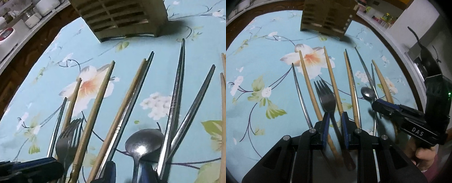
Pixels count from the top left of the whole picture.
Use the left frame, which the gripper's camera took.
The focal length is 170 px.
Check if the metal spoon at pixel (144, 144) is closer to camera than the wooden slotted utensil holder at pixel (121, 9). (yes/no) Yes
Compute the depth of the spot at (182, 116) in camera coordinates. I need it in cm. 14.0 cm
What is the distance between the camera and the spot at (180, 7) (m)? 0.297 m
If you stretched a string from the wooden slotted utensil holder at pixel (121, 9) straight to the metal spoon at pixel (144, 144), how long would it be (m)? 0.217 m
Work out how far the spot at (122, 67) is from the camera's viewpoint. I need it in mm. 240 mm
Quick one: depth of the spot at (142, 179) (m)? 0.094 m
